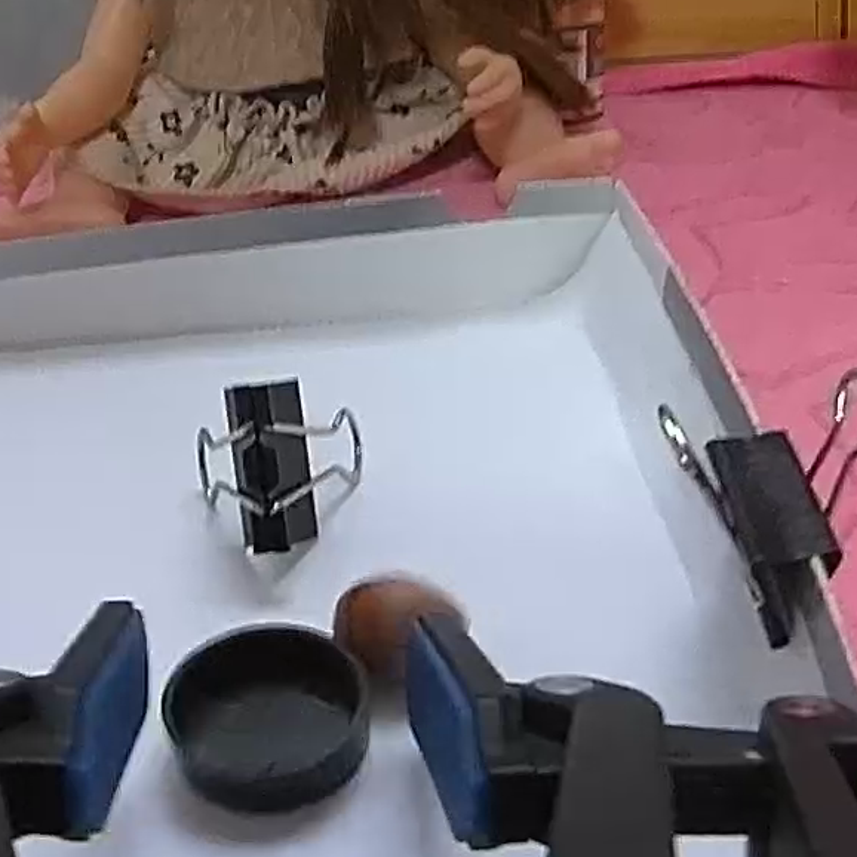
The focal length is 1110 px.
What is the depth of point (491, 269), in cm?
29.4
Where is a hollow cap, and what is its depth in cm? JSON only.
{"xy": [267, 733], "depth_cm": 17.7}
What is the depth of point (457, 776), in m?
0.101
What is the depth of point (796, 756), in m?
0.078
